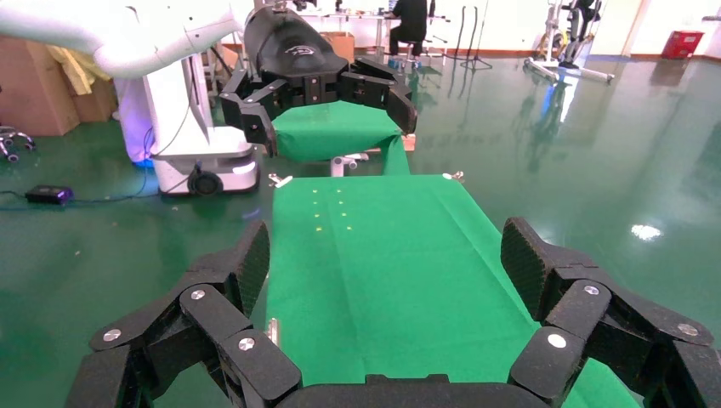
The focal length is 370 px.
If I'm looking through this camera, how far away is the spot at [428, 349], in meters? The spot at [428, 349] sits about 0.640 meters away.
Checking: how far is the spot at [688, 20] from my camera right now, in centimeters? About 493.2 centimeters.
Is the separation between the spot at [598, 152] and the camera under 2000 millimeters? no
